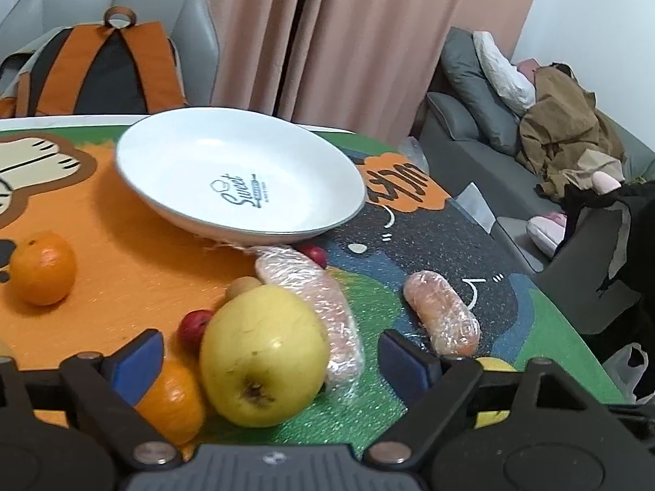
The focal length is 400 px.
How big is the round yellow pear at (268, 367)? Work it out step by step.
Actual size ≈ 5.7 cm
Endpoints: (229, 300), (296, 414)
Apparent size = sqrt((296 - 229)^2 + (414 - 300)^2) = 132 px
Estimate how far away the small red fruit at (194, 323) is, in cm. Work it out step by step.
Actual size ≈ 2.2 cm
Endpoints: (185, 347), (200, 309)
Apparent size = sqrt((200 - 185)^2 + (347 - 309)^2) = 41 px
Distance = focal length * actual size / apparent size = 400 * 2.2 / 41 = 21.5 cm
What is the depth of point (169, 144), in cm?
34.8
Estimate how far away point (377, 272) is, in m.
0.30
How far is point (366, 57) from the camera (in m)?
1.62
